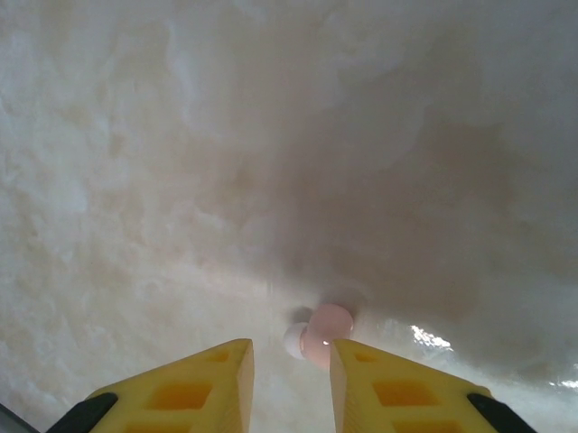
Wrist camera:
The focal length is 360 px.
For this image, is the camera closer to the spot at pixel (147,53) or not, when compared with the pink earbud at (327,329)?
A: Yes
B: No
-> B
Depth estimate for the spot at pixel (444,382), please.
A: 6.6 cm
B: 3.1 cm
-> A
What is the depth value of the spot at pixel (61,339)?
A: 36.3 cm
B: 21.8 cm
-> B
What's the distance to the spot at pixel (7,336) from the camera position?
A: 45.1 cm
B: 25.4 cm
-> B
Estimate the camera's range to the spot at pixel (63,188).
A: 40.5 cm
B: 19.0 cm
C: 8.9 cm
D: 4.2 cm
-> B
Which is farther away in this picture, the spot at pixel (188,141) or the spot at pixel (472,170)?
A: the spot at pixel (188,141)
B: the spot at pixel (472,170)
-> A
